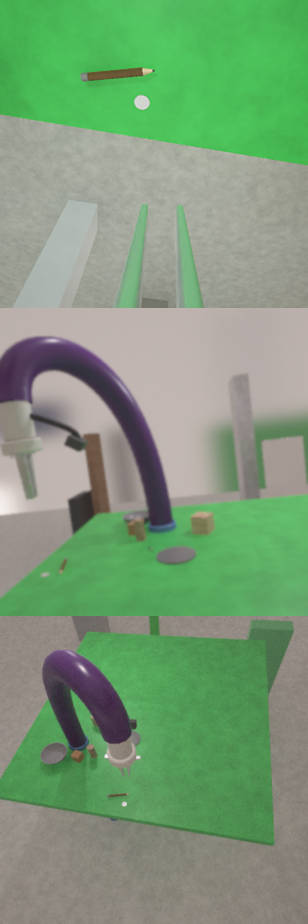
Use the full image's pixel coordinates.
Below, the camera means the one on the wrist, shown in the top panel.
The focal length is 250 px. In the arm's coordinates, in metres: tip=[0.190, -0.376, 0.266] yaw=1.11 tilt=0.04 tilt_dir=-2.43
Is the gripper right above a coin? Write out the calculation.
Coin: pixel (142, 102)
Spot straight below the gripper: (172, 91)
Gap right in the picture ~ -0.037 m
Gap up in the picture ~ -0.016 m
Picture right, in the arm's axes = (cos(yaw), sin(yaw)) = (cos(1.11), sin(1.11)) = (0.445, 0.896)
Picture up, in the arm's axes = (-sin(yaw), cos(yaw)) = (-0.896, 0.445)
Move = gap right * picture right + gap up * picture up = -0.037 * (0.445, 0.896) + (-0.016) * (-0.896, 0.445) = (-0.002, -0.040) m
Goal = tip + move = (0.190, -0.376) + (-0.002, -0.040) = (0.188, -0.416) m
Distance to move = sqrt((-0.002)**2 + (-0.040)**2) = 0.040 m
Lined up (within 0.02 m)? 0.040 >= 0.02, so no
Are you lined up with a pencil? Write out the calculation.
Pencil: pixel (115, 74)
Spot straight below the gripper: (172, 91)
Gap right in the picture ~ -0.066 m
Gap up in the picture ~ 0.021 m
Picture right, in the arm's axes = (cos(yaw), sin(yaw)) = (cos(1.11), sin(1.11)) = (0.445, 0.896)
Picture up, in the arm's axes = (-sin(yaw), cos(yaw)) = (-0.896, 0.445)
Move = gap right * picture right + gap up * picture up = -0.066 * (0.445, 0.896) + 0.021 * (-0.896, 0.445) = (-0.048, -0.050) m
Goal = tip + move = (0.190, -0.376) + (-0.048, -0.050) = (0.142, -0.426) m
Distance to move = sqrt((-0.048)**2 + (-0.050)**2) = 0.069 m
Lined up (within 0.02 m)? 0.069 >= 0.02, so no
